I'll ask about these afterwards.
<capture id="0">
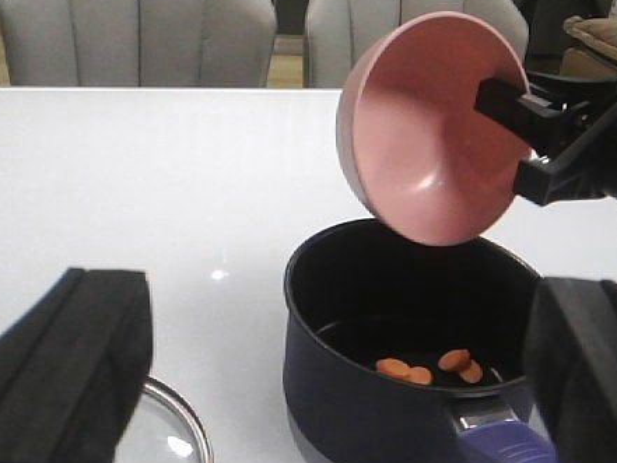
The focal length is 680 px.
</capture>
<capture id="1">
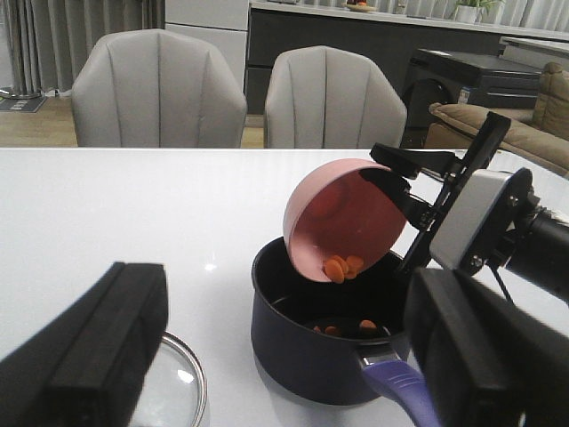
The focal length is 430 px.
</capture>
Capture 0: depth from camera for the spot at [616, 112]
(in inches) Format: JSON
{"estimate_in": 13.5}
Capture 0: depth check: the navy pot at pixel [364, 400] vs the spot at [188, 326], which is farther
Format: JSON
{"estimate": "spot at [188, 326]"}
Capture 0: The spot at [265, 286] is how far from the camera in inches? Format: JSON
{"estimate_in": 22.1}
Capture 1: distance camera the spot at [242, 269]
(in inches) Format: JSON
{"estimate_in": 22.2}
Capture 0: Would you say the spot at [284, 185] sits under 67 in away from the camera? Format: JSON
{"estimate": true}
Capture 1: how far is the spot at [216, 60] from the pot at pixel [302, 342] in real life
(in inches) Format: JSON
{"estimate_in": 44.1}
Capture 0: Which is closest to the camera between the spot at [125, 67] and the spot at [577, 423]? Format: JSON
{"estimate": "spot at [577, 423]"}
